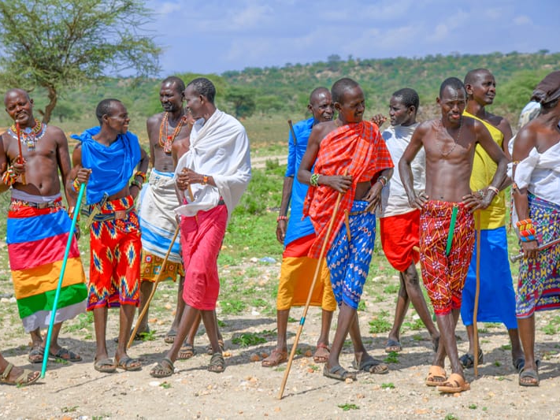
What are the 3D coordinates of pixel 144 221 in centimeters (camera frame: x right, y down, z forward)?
(-127, 10, 696)

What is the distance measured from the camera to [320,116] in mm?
6468

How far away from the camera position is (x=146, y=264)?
6897 mm

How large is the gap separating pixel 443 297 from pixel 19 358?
3.65 m

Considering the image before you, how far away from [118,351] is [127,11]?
23847mm

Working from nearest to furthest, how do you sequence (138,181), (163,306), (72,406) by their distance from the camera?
(72,406) → (138,181) → (163,306)

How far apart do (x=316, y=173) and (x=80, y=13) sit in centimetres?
2277

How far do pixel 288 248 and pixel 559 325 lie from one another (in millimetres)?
2824

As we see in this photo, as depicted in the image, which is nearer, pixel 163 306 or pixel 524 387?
pixel 524 387

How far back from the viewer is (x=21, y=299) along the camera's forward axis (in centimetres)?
628

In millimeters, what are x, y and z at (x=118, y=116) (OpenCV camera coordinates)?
(-1326, -770, 6115)

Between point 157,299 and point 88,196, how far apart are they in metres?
2.63

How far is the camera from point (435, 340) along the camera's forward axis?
614 cm

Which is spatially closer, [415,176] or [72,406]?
[72,406]

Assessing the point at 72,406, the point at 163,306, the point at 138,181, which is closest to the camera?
the point at 72,406

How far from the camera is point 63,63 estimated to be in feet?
87.5

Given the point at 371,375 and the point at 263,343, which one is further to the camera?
the point at 263,343

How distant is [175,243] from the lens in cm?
684

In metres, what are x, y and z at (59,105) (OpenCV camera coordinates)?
(-15.45, -7.34, 52.18)

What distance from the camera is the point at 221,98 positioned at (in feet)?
176

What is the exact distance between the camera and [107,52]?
27.6 meters

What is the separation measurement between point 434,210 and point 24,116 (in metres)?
3.40

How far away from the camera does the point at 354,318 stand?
5663 mm
